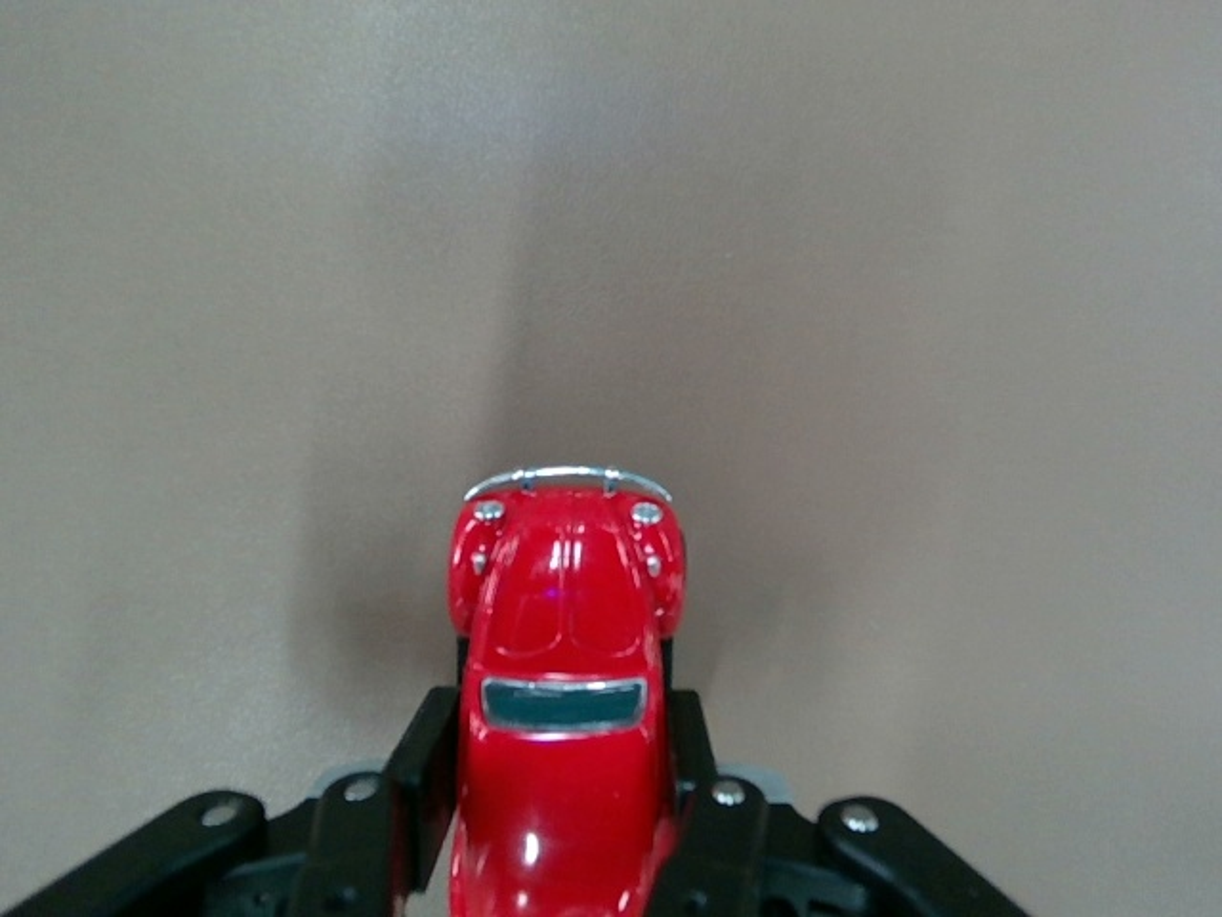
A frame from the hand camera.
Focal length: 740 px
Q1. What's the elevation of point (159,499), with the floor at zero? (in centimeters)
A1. About 0.0 cm

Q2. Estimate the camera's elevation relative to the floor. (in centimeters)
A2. About 16.1 cm

